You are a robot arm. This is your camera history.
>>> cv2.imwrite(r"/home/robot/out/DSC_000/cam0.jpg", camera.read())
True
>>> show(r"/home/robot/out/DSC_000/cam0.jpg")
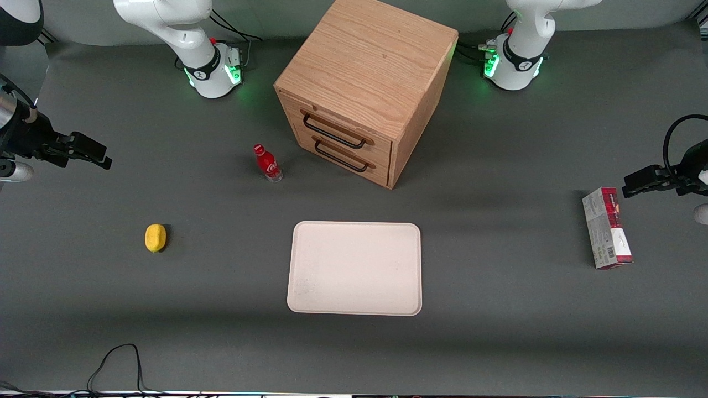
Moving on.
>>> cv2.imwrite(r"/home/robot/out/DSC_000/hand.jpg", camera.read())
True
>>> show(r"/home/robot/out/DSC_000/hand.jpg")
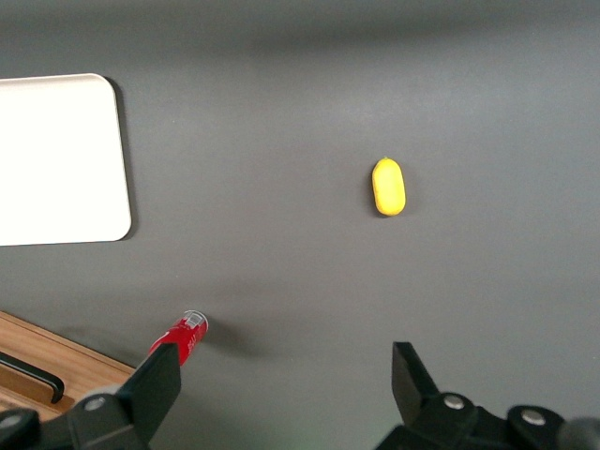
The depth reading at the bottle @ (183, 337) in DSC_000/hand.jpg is 21.5 inches.
